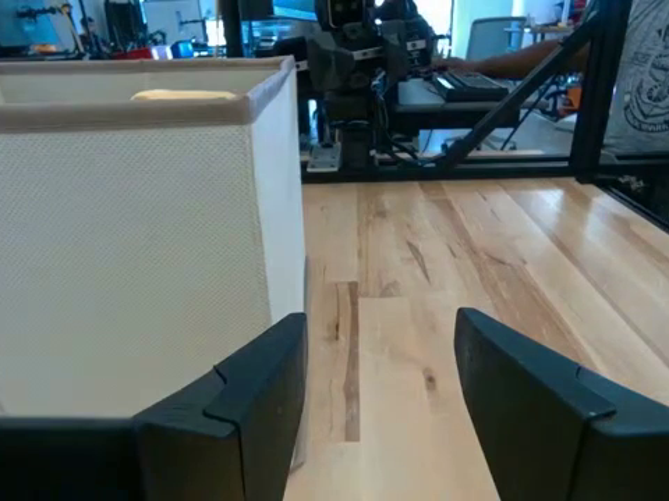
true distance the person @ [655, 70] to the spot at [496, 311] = 76.1 centimetres.
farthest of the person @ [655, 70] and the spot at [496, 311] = The person @ [655, 70].
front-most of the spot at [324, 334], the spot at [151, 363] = The spot at [151, 363].
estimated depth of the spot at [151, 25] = 365.9 centimetres.
